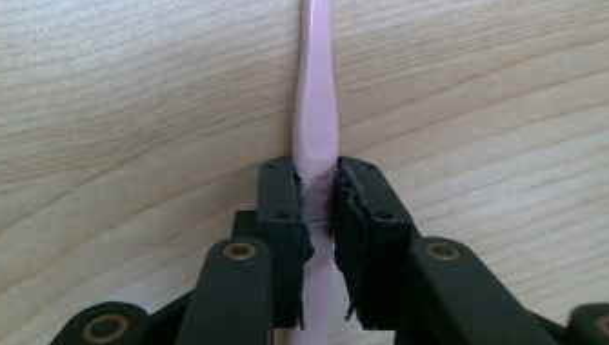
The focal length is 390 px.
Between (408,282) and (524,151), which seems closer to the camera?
(408,282)

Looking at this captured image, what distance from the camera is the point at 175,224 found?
4.16 inches

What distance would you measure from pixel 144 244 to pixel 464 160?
0.308 ft

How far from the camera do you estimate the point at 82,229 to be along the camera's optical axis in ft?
0.33

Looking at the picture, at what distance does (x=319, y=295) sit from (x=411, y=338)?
3.0 centimetres

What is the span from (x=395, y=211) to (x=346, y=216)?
12 mm

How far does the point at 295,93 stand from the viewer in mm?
99

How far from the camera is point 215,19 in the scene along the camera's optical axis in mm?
95

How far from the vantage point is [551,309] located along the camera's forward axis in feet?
0.45

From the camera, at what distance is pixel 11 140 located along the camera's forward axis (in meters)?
0.09

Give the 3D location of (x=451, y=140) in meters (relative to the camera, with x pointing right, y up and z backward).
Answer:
(0.041, 0.009, -0.115)

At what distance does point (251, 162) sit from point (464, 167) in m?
0.06

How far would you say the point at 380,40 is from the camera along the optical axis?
10.4 centimetres

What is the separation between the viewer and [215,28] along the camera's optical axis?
0.10m

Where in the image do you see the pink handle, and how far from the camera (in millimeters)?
(315, 111), 92 millimeters

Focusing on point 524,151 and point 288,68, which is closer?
point 288,68

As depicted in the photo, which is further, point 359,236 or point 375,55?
point 375,55

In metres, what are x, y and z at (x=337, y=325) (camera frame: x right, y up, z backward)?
(0.009, -0.044, -0.112)
